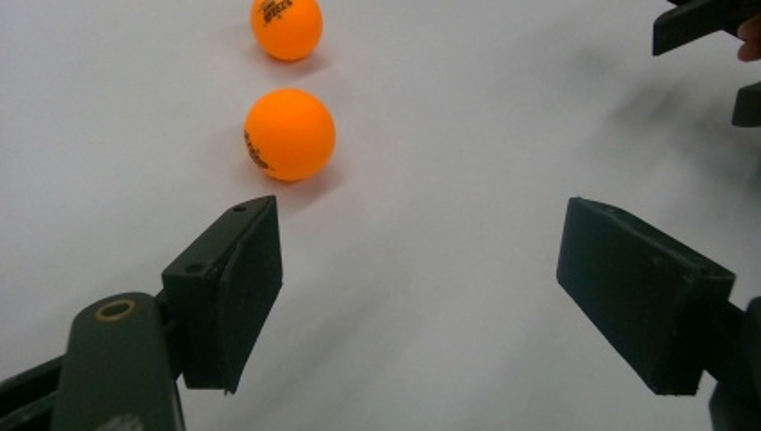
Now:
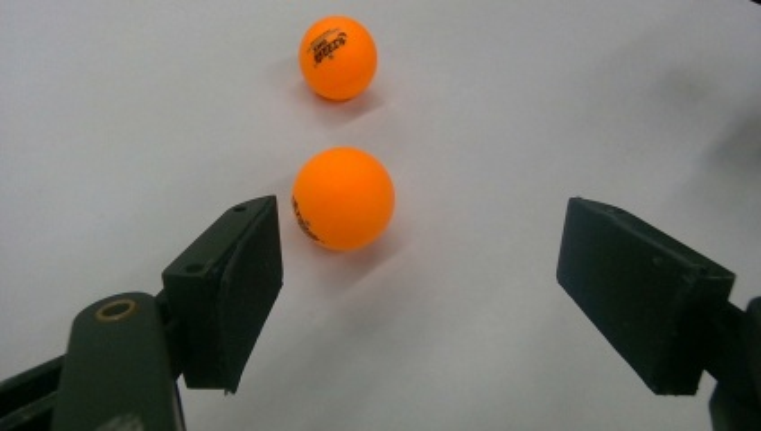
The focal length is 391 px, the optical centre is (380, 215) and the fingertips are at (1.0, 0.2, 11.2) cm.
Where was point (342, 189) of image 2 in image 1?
[289, 122]
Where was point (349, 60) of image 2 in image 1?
[296, 20]
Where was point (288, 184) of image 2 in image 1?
[241, 121]
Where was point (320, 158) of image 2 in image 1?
[269, 97]
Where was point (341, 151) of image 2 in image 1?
[289, 92]
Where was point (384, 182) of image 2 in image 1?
[327, 118]
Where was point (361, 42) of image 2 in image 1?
[307, 4]
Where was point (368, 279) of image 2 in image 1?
[315, 208]
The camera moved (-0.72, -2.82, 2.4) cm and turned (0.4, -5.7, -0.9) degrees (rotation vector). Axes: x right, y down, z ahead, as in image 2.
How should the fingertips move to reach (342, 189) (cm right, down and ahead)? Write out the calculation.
Match in image 1: (289, 122)
Lens distortion: small
Without the rotation = (289, 122) rotated by (-0.4, 5.7, 0.9) degrees = (331, 125)
Parallax in y = 125 - 189 = -64 px
Pixels from centre = 125 - 215 = -90 px
Depth = (focal length * move down - pixels from centre * move ahead) / parallax = (391 * (-2.82) - (-90) * 2.4) / (-64) = (-1102.62 - (-216)) / (-64) = -886.62 / (-64) = 13.9 cm
Right of the camera = (x - centre x) * depth / focal length = (342 - 380) * 13.9 / 391 = -1.4 cm
Down from the camera = (y - centre y) * depth / focal length = (189 - 215) * 13.9 / 391 = -0.9 cm
Offset = (right, down, depth) - fingertips = (-1.4, -0.9, 13.9) - (1.0, 0.2, 11.2) = (-2.4, -1.1, 2.7) cm
Between the fingers? no
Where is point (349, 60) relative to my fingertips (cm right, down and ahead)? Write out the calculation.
Match in image 1: (296, 20)
Lens distortion: small
Without the rotation = (296, 20) rotated by (-0.4, 5.7, 0.9) degrees = (339, 25)
Parallax in y = 25 - 60 = -35 px
Pixels from centre = 25 - 215 = -190 px
Depth = (focal length * move down - pixels from centre * move ahead) / parallax = (391 * (-2.82) - (-190) * 2.4) / (-35) = (-1102.62 - (-456)) / (-35) = -646.62 / (-35) = 18.5 cm
Right of the camera = (x - centre x) * depth / focal length = (349 - 380) * 18.5 / 391 = -1.5 cm
Down from the camera = (y - centre y) * depth / focal length = (60 - 215) * 18.5 / 391 = -7.3 cm
Offset = (right, down, depth) - fingertips = (-1.5, -7.3, 18.5) - (1.0, 0.2, 11.2) = (-2.5, -7.5, 7.3) cm
Between the fingers? no
